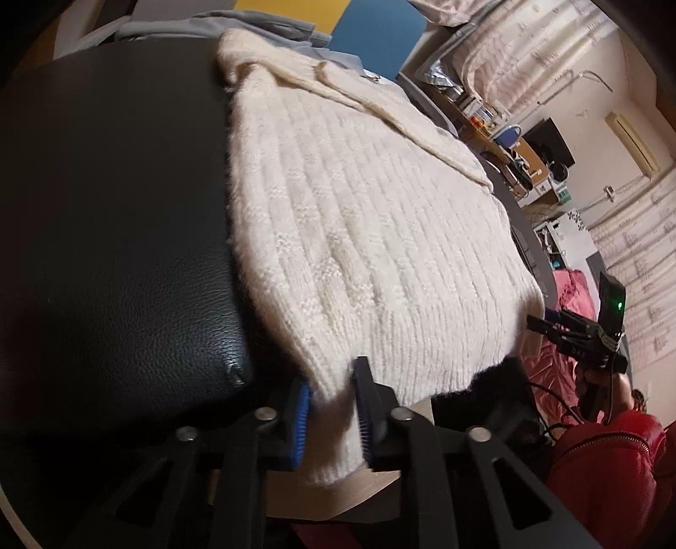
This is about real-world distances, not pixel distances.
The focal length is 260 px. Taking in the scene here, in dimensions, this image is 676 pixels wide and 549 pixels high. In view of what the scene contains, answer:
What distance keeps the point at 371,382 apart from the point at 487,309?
16.8cm

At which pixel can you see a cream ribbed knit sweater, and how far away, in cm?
[359,220], 16.6 cm

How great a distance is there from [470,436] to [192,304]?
12.0cm

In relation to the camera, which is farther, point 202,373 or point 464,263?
point 464,263

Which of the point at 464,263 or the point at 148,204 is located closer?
the point at 148,204

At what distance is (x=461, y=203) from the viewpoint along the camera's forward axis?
0.932 ft

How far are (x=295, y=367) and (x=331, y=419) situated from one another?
30 mm

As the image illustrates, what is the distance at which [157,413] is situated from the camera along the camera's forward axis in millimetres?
81

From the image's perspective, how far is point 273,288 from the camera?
4.61 inches

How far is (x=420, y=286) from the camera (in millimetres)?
167

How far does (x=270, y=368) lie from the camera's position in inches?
4.59

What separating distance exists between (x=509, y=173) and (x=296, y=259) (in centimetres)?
198.0

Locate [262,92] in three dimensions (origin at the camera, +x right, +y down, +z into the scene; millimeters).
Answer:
(-66, -188, 182)

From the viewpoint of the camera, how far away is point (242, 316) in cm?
11.5

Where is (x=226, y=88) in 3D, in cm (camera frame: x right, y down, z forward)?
(-10.2, -19.6, 17.5)

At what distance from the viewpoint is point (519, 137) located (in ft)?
4.795

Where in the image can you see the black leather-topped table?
[106,211]

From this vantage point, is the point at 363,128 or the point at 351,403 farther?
the point at 363,128

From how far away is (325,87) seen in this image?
0.233 metres
